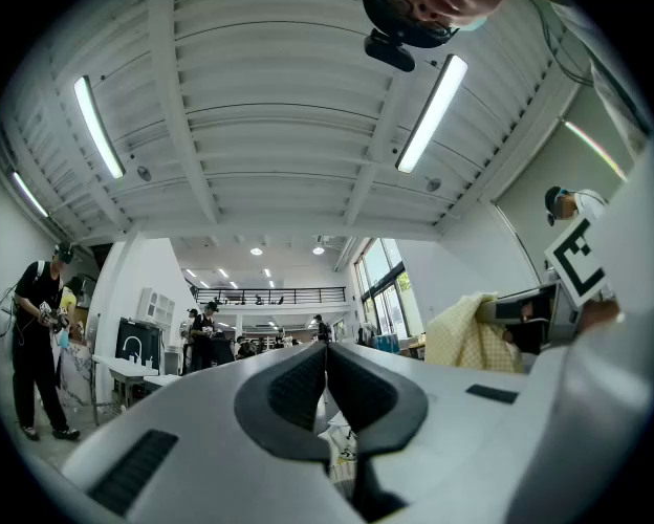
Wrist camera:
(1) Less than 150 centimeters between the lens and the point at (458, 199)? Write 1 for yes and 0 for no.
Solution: 0
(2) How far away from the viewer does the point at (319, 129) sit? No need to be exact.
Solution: around 129 centimeters
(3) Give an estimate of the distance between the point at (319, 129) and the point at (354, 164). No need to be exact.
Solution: around 58 centimeters
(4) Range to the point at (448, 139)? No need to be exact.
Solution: around 135 centimeters
